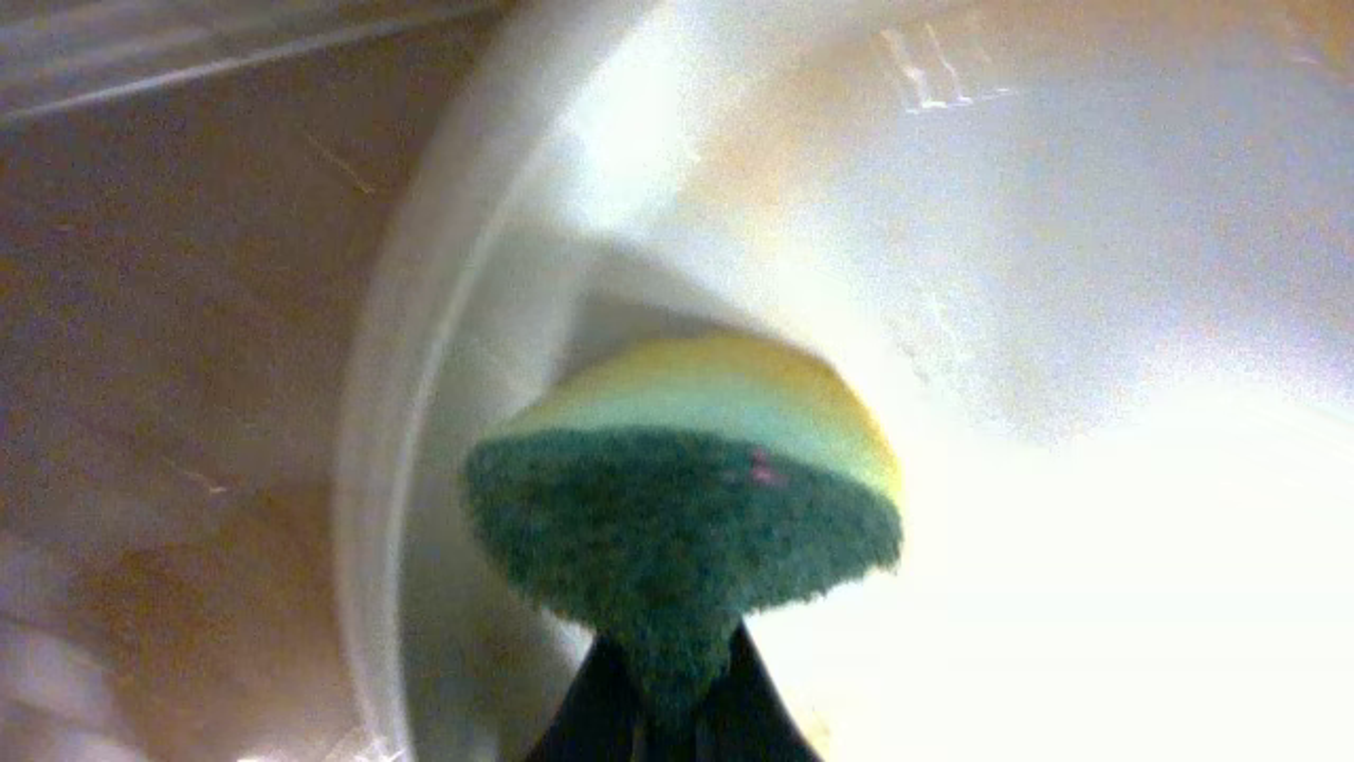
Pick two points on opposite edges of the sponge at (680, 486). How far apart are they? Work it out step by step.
Actual size ≈ 3.7 cm
Opposite edges: (590, 368), (771, 606)
Size in the image = √((771 − 590)² + (606 − 368)²) = 299 px
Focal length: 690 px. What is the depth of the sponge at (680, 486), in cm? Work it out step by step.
Distance from the camera = focal length × actual size / size in the image = 690 × 3.7 / 299 = 8.5 cm
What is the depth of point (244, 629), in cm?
9.2
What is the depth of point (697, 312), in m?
0.088
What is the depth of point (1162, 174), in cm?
8.9
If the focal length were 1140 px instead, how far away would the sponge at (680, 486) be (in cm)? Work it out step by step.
Distance from the camera = focal length × actual size / size in the image = 1140 × 3.7 / 299 = 14.1 cm
